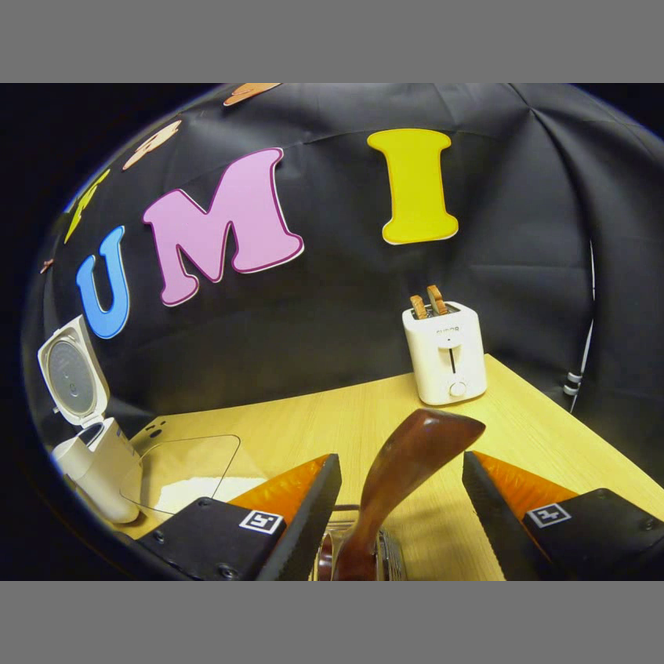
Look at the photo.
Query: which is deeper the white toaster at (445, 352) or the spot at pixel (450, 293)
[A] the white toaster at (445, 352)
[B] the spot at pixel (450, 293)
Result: B
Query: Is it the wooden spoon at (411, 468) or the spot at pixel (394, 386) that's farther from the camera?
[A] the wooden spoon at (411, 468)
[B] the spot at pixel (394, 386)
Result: B
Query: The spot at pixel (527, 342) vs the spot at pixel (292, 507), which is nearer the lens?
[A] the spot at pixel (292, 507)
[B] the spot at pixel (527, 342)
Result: A
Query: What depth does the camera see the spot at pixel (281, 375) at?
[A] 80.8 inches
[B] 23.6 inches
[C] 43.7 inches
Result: B
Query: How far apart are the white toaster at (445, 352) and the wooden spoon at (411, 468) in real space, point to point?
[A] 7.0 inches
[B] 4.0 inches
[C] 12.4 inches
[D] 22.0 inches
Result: C
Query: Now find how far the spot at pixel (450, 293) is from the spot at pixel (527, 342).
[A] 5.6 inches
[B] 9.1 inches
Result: B
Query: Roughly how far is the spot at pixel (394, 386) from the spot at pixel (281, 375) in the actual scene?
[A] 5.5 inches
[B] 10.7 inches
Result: B
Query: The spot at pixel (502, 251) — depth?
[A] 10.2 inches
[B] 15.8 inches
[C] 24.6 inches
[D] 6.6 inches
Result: B
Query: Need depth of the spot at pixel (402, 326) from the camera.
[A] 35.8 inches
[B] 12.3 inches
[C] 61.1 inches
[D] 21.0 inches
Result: D
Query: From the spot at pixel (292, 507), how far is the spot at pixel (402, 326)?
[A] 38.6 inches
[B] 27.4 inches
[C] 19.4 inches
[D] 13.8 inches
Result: C
